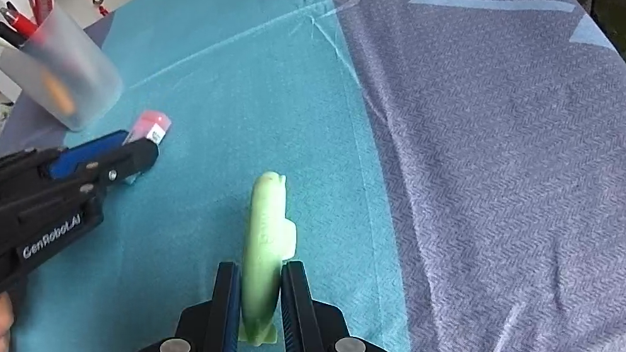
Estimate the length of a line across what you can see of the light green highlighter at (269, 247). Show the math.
Physical span ≈ 6.0 cm
Edges: (256, 345), (280, 175)
Apparent span = √((280 - 256)² + (345 - 175)²) = 172 px
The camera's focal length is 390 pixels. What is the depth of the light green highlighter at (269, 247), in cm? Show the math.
Distance from the camera = focal length × physical span / apparent span = 390 × 6.0 / 172 = 13.6 cm
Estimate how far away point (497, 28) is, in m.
0.18
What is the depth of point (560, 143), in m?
0.13
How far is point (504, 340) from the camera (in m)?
0.11
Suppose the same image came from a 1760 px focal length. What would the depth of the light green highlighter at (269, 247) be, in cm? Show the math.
Distance from the camera = focal length × physical span / apparent span = 1760 × 6.0 / 172 = 61.4 cm
